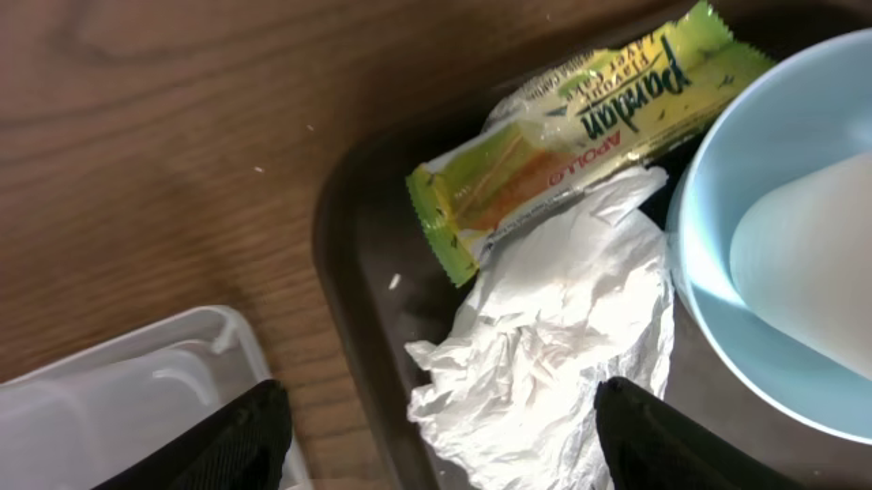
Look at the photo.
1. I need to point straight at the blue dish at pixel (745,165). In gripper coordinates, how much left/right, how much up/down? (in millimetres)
115 to the right / 27 up
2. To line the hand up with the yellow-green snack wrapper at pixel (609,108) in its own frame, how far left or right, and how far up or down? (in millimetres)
67 to the right / 45 up
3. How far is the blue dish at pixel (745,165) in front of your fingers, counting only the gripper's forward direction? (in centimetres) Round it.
9
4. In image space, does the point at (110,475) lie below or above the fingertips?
below
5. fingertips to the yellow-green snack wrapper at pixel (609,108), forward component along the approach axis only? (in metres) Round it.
0.11
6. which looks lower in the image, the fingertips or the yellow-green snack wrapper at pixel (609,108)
the fingertips
